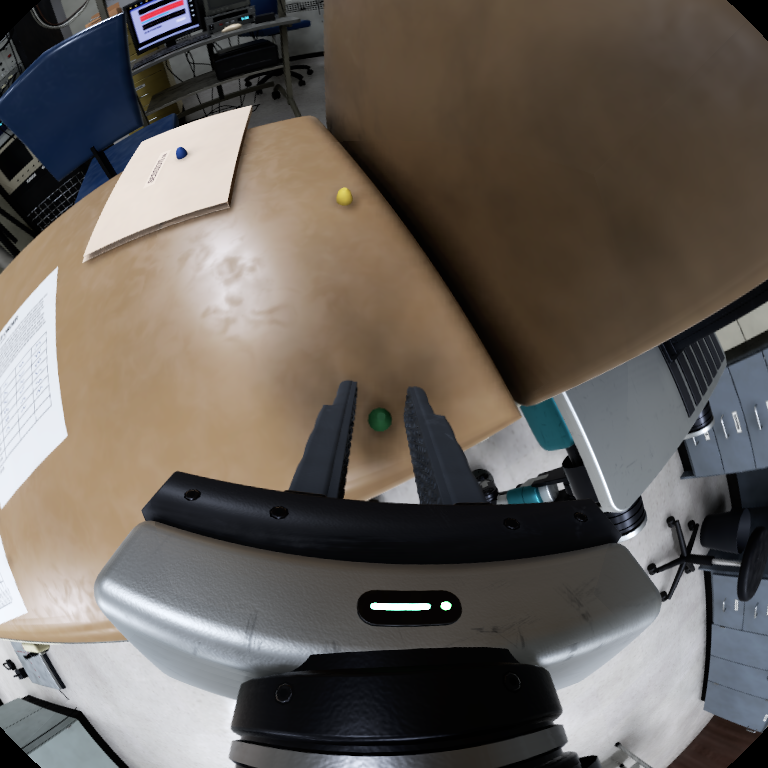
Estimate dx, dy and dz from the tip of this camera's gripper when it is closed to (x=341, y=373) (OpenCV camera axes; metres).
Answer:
(-0.031, -0.019, 0.031)

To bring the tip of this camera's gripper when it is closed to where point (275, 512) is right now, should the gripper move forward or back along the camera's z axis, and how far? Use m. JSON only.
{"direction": "back", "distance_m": 0.142}

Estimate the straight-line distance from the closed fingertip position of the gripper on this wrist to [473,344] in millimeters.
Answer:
104

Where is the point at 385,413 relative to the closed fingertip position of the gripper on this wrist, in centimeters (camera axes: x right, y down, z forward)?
(0.3, 1.0, 0.8)

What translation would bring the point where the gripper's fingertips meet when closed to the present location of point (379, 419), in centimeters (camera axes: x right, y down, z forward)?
(-0.1, 1.4, 0.6)

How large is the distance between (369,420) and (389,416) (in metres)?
0.01

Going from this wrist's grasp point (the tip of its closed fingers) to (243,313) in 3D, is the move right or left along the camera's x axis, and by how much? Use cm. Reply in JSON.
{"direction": "left", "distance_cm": 12.0}

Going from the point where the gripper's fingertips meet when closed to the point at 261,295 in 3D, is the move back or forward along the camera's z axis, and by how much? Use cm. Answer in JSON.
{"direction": "forward", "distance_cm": 4.5}

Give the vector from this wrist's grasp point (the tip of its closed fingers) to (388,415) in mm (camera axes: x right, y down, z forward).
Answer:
(5, 11, 10)

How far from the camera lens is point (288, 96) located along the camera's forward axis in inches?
53.55

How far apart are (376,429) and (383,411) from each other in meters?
0.01

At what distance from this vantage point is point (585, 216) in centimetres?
12.7

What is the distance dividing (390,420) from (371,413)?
0.048 feet

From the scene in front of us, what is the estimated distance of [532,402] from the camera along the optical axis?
0.837 ft

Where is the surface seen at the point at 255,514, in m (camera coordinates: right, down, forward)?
(-0.030, 0.031, 0.065)

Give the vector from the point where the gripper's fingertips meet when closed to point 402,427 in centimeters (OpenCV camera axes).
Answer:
(1.6, 2.2, 2.3)

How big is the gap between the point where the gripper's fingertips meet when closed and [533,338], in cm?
12.7

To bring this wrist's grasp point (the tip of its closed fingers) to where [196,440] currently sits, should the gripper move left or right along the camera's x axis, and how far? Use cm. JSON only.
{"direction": "left", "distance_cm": 14.7}

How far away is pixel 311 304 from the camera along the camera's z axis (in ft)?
0.83

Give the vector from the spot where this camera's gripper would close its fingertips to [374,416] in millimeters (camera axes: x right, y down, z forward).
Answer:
(-5, 12, 8)
